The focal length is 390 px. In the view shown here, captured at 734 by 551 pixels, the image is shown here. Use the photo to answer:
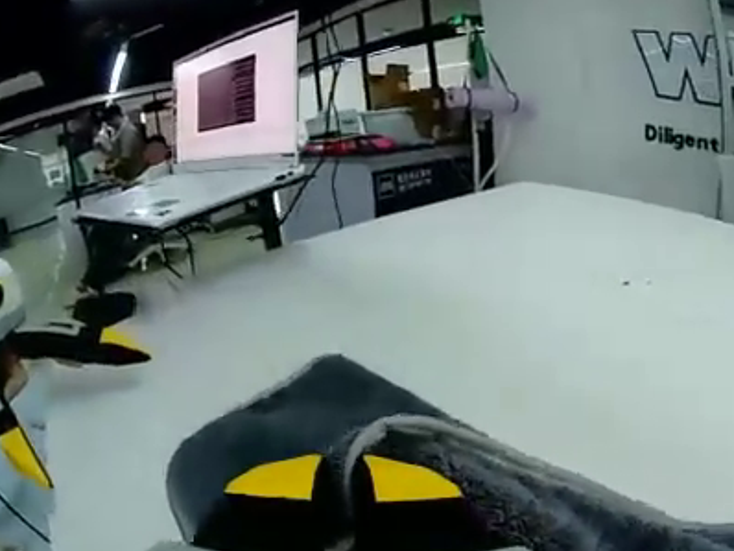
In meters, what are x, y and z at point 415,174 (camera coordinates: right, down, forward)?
(0.313, -0.640, 2.388)

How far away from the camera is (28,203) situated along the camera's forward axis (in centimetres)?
392.6

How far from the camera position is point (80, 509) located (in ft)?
0.543

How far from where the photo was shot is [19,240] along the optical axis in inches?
154.84

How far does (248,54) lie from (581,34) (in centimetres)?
242.6

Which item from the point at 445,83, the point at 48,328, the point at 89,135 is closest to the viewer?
the point at 48,328

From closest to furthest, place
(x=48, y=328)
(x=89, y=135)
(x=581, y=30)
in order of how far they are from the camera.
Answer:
1. (x=48, y=328)
2. (x=581, y=30)
3. (x=89, y=135)

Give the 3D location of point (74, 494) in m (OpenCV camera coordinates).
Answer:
(-0.195, 0.151, 0.176)

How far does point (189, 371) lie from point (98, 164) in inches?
121.96

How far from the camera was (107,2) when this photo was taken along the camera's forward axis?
1.499 feet

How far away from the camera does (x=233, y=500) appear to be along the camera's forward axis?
0.254ft

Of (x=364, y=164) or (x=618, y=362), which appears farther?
(x=364, y=164)

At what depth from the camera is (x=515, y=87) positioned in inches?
92.22

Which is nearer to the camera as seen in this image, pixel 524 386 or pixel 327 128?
pixel 524 386

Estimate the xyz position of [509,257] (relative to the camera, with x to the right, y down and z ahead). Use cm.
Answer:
(20.3, -2.6, 52.5)

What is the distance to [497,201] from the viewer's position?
85.3 cm

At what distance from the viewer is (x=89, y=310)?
41.3 centimetres

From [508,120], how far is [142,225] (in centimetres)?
266.2

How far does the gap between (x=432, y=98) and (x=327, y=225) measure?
1196 millimetres

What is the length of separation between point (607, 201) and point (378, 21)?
155.34 inches

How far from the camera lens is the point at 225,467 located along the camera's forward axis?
0.662 ft

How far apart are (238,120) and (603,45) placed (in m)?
2.471
